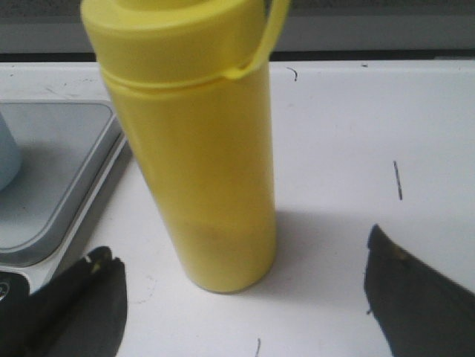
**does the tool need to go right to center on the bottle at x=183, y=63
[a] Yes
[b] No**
[b] No

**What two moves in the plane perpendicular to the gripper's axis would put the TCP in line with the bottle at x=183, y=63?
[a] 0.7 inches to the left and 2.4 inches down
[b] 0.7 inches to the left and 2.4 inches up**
[b] 0.7 inches to the left and 2.4 inches up

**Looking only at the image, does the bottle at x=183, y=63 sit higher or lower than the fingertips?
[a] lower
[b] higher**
[b] higher

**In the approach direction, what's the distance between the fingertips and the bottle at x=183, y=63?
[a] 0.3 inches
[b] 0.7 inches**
[b] 0.7 inches

